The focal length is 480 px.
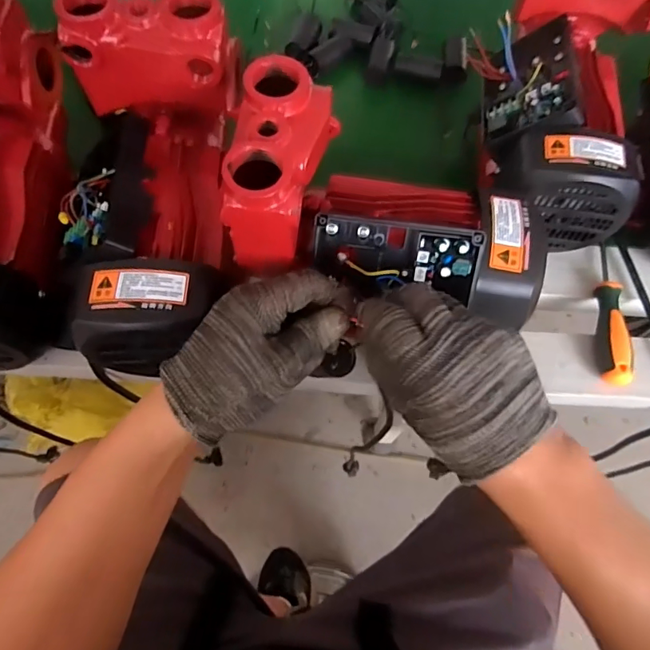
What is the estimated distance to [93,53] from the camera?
0.336 meters

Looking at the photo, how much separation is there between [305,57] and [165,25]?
0.881 feet

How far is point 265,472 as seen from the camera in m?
1.122

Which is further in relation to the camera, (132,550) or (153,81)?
(153,81)

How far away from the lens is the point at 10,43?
342 mm

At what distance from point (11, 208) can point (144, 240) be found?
0.399 feet

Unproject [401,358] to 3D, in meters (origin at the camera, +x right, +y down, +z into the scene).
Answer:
(0.044, 0.019, 0.278)

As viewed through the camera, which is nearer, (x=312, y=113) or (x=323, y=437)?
(x=312, y=113)

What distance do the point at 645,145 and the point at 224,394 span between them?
0.456m

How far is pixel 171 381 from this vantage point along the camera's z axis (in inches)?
11.54

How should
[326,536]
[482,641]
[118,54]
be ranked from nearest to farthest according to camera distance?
[118,54], [482,641], [326,536]

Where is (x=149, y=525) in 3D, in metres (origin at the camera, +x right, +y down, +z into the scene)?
(-0.110, 0.126, 0.313)

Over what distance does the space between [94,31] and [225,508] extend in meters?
0.988

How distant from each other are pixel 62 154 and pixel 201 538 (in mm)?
461

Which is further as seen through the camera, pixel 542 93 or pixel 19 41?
pixel 542 93

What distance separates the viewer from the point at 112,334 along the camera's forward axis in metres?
0.340

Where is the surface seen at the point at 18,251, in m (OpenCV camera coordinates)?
(-0.240, -0.058, 0.382)

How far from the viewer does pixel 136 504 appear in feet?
0.965

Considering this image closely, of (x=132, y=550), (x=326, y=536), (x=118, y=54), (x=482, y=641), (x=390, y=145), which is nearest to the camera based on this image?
(x=132, y=550)

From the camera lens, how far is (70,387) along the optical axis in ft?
3.484

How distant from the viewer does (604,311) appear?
458 mm

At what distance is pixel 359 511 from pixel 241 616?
2.012 feet

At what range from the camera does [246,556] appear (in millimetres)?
1076
